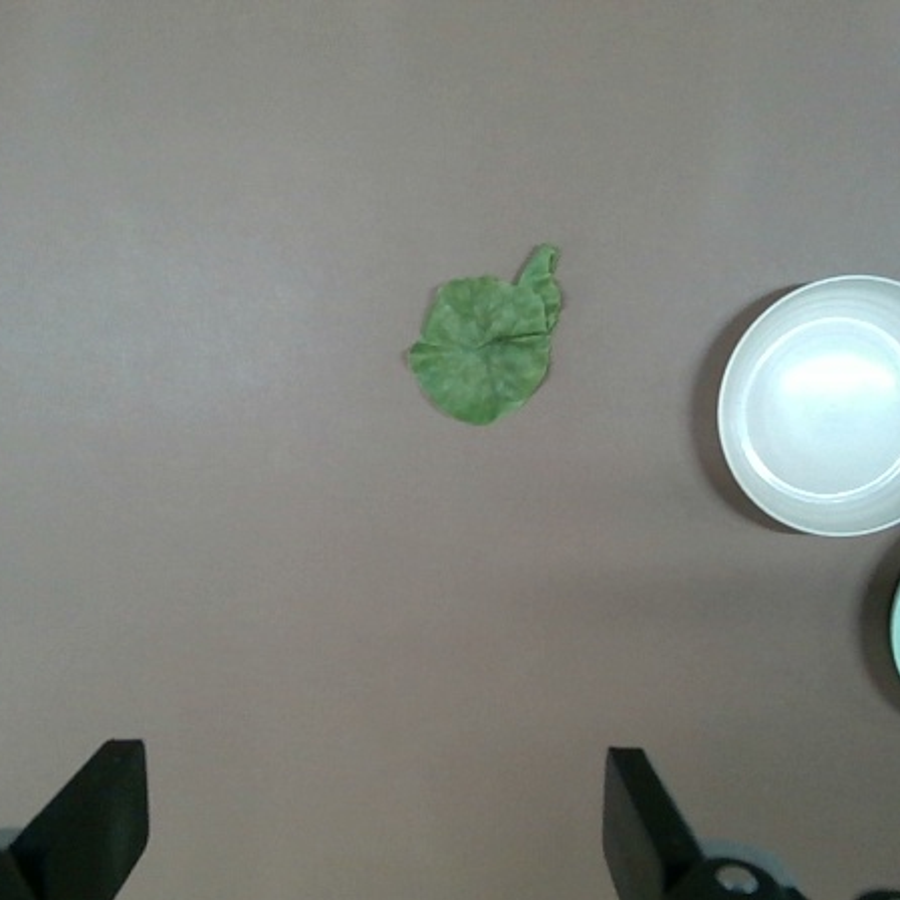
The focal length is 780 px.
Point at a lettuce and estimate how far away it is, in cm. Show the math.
Location: (489, 346)
Edges: (412, 374), (556, 319)
Apparent size = sqrt((556 - 412)**2 + (374 - 319)**2) = 154 px
Physical size ~ 12.0 cm
Distance from the camera = focal length * physical size / apparent size = 780 * 12.0 / 154 = 60.8 cm
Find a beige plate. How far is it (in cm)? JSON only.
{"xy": [848, 402], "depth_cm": 60.3}
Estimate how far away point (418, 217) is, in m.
0.60
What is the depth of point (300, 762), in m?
0.66
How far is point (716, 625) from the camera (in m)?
0.64
